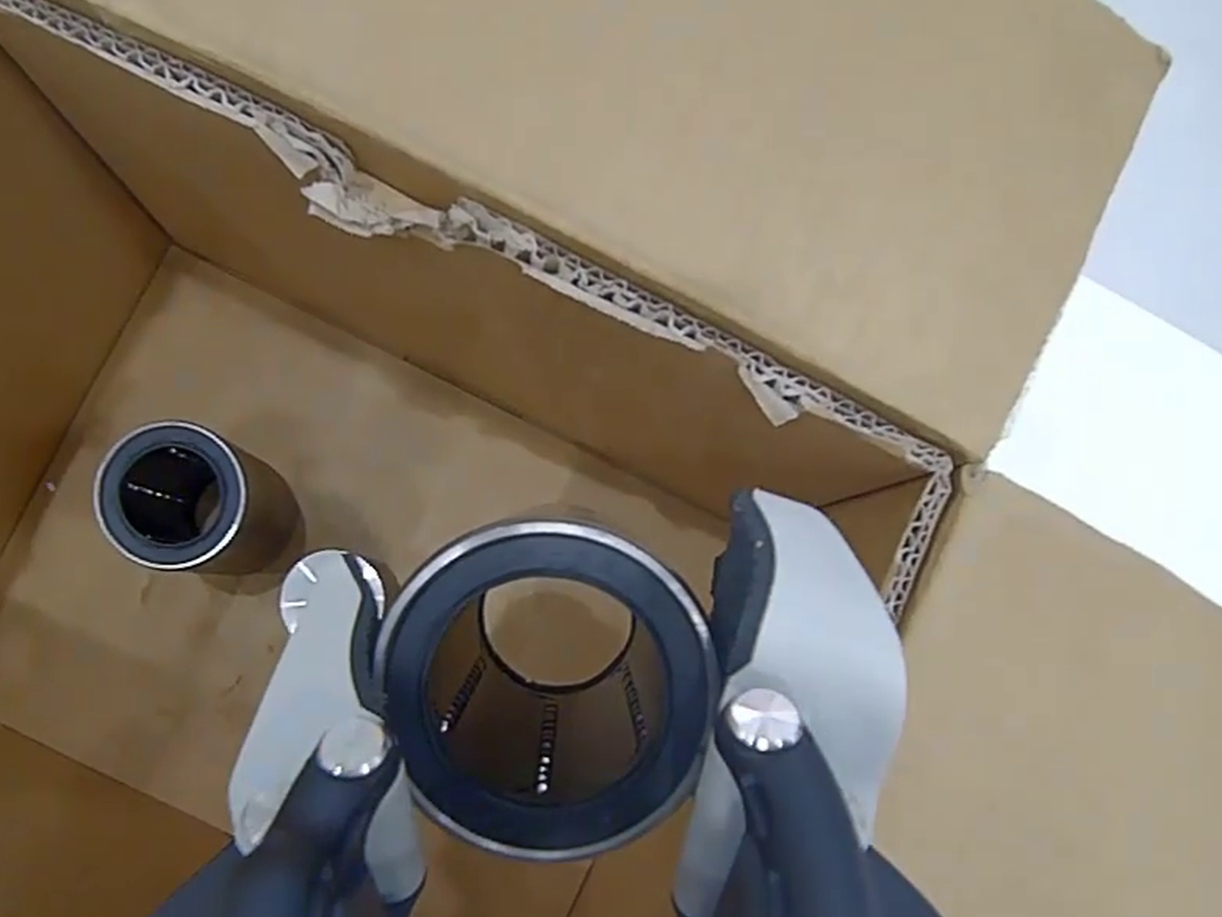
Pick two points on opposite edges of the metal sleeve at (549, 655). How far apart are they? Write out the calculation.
Real span ≈ 4.9 cm
Edge pixels: (549, 521), (549, 859)
Span in pixels = 859 - 521 = 338 px
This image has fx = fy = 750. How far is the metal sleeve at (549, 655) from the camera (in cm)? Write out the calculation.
Distance from the camera = focal length × real span / span in pixels = 750 × 4.9 / 338 = 10.9 cm
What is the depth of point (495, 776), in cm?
11.5
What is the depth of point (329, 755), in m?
0.090
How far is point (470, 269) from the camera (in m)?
0.204
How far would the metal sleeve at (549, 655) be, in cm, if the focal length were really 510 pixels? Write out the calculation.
Distance from the camera = focal length × real span / span in pixels = 510 × 4.9 / 338 = 7.4 cm
